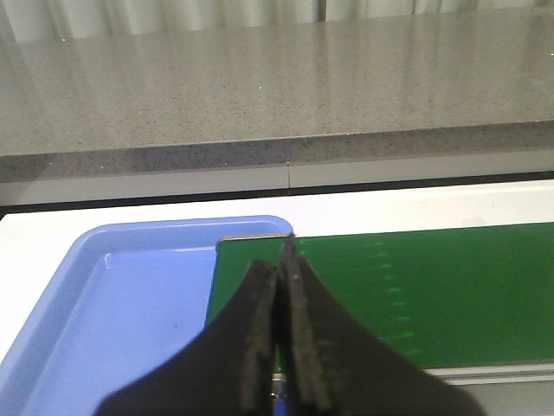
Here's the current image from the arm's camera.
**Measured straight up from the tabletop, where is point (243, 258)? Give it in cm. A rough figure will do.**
around 7 cm

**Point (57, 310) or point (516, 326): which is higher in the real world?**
point (516, 326)

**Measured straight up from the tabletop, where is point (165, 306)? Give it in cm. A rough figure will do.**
around 0 cm

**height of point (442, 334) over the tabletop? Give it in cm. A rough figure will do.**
around 7 cm

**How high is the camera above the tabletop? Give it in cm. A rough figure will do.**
around 35 cm

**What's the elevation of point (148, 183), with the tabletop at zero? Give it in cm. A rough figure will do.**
around 3 cm

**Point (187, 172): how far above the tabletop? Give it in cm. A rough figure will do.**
around 5 cm

